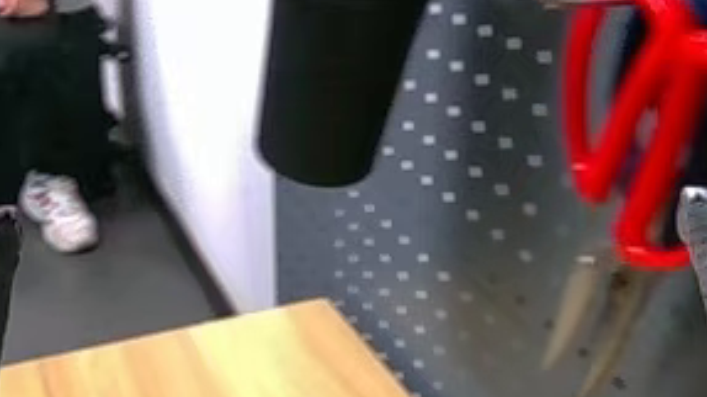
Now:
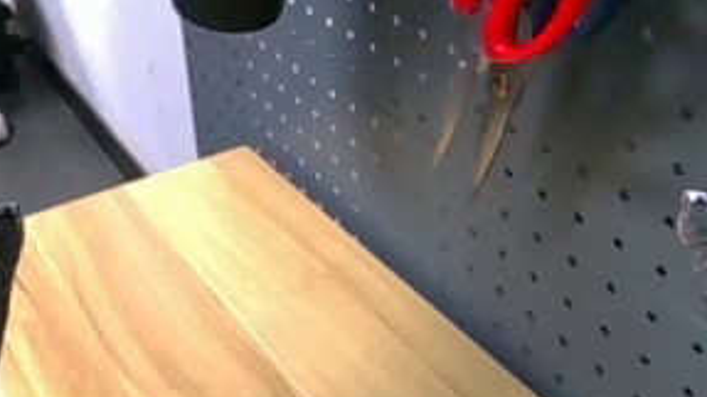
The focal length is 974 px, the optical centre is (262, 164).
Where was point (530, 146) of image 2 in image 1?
[651, 360]
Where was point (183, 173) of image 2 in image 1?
[254, 321]
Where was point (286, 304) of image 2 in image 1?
out of view
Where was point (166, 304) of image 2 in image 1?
out of view
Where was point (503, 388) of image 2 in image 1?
out of view
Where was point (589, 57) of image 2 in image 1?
out of view
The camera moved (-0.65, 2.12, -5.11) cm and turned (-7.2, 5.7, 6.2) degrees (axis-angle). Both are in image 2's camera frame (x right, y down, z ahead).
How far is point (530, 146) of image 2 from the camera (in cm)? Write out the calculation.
Match in image 1: (651, 360)
Lens distortion: small
Without the rotation = (651, 360) rotated by (7.2, -5.7, -6.2) degrees = (549, 195)
Parallax in y = 195 − 146 = 49 px
Pixels from centre = 195 − 164 = 31 px
Depth = (focal length × move down − pixels from centre × move ahead) / parallax = (974 × 2.12 − 31 × (-5.11)) / 49 = (2064.88 − (-158.41)) / 49 = 2223.29 / 49 = 45.4 cm
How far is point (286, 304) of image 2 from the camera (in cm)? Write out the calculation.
Match in image 1: out of view, so can't triangulate
Estimated depth ≈ 58.0 cm
